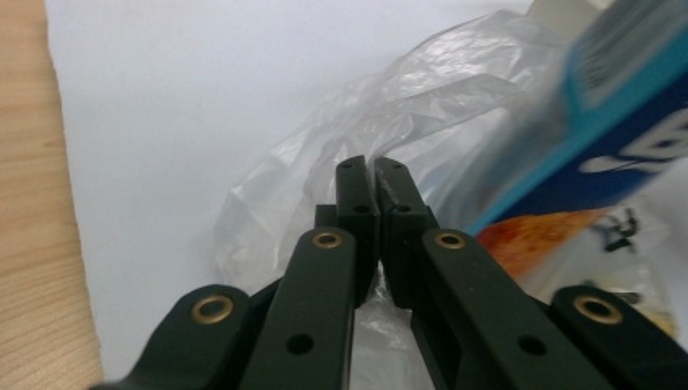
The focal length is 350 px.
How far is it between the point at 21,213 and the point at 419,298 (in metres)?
0.234

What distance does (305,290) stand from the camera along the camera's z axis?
0.063m

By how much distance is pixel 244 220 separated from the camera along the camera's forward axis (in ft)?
0.700

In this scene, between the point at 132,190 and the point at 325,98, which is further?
the point at 325,98

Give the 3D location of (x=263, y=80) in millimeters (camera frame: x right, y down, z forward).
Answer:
(-64, -92, 282)

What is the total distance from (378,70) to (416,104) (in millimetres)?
179

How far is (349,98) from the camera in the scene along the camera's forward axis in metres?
0.285

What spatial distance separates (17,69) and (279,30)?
19.9 cm

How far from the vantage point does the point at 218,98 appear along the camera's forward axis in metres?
0.260

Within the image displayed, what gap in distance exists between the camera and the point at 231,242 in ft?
0.668

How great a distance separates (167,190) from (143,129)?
52 mm

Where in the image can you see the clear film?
[325,147]

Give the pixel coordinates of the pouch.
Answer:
[617,104]

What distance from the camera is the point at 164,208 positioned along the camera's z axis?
0.673ft

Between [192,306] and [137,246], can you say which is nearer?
[192,306]

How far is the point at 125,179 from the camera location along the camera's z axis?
20.9 centimetres

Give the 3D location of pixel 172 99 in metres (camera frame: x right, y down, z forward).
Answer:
(-0.122, -0.068, 0.249)

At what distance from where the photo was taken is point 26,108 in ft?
0.776

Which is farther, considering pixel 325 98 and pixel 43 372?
pixel 325 98
